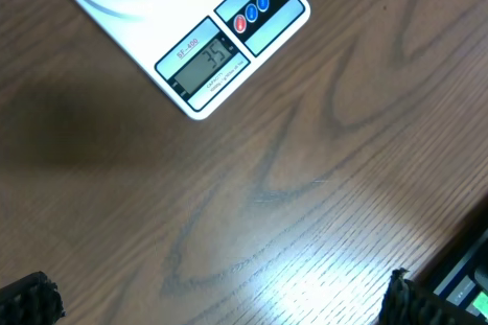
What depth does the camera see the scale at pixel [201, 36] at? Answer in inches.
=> About 11.6 inches
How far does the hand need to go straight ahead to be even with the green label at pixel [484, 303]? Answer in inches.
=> About 6.2 inches
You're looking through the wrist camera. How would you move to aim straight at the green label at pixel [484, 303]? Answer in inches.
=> 9.5 inches to the right, 6.6 inches down
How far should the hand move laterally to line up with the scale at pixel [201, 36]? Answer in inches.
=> 0.8 inches to the left
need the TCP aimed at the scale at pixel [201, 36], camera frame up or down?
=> Up
